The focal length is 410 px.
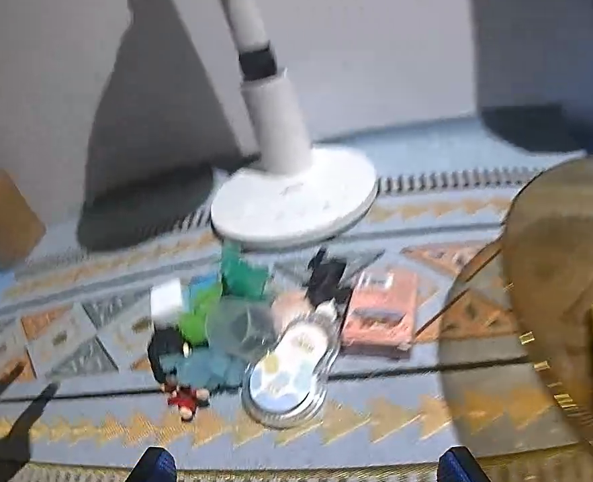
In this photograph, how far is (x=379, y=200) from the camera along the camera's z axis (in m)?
0.369

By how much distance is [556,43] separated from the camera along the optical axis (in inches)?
13.76

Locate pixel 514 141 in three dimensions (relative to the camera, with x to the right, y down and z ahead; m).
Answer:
(0.232, -0.121, 0.402)

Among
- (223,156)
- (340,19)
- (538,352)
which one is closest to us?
(538,352)

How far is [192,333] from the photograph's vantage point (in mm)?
261

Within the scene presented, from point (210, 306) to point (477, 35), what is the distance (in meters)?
0.370

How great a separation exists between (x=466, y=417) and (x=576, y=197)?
16.8 centimetres

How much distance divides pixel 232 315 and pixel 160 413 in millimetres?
86

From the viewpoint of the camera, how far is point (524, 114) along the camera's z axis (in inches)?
15.89

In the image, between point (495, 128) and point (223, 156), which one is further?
point (223, 156)

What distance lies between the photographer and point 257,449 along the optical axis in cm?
21.0

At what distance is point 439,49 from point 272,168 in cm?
21.6

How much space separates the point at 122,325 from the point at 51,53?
0.347 meters

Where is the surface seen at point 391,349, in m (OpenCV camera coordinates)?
(0.056, 0.062, 0.230)

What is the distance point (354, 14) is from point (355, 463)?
15.50 inches

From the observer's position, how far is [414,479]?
176 millimetres

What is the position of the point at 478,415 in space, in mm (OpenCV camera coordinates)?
(100, 90, 194)

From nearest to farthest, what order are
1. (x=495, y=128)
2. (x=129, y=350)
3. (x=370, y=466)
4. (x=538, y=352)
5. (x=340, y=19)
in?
(x=538, y=352)
(x=370, y=466)
(x=129, y=350)
(x=340, y=19)
(x=495, y=128)

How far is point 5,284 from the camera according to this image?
1.532 feet

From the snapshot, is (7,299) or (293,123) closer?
(293,123)

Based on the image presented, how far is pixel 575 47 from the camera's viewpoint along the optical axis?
1.133 ft

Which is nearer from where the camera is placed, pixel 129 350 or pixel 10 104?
pixel 129 350

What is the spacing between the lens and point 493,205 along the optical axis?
331mm
